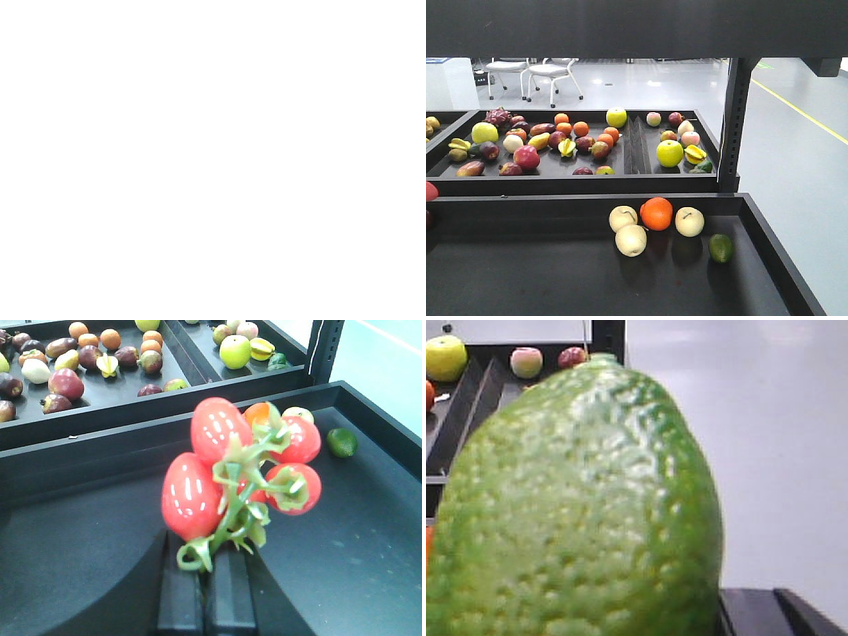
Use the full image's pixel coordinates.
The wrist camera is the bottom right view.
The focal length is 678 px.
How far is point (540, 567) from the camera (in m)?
0.099
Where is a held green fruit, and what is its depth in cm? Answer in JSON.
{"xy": [569, 590], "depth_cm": 9.7}
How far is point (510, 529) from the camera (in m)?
0.104
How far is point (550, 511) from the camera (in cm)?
10.4
